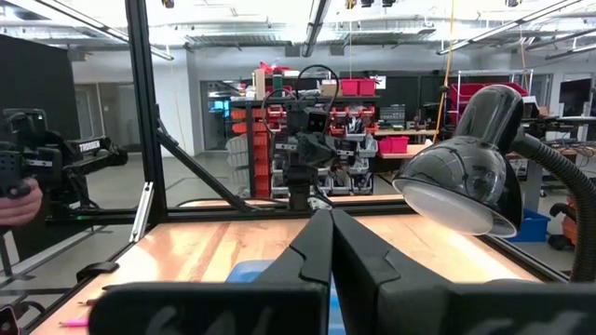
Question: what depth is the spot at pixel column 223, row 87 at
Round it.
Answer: Around 474 cm

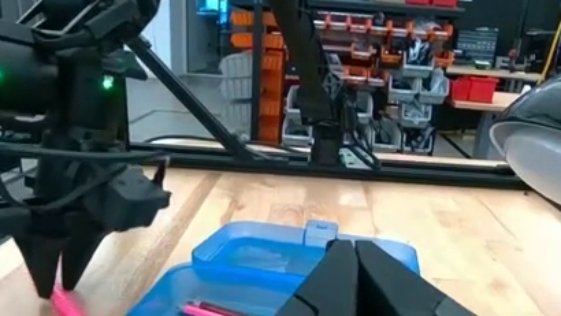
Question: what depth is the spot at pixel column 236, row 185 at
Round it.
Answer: Around 71 cm

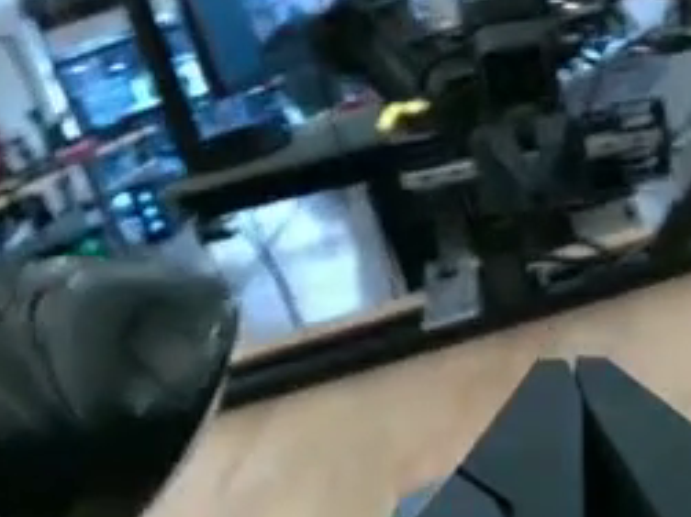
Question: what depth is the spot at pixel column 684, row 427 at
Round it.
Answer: Around 8 cm

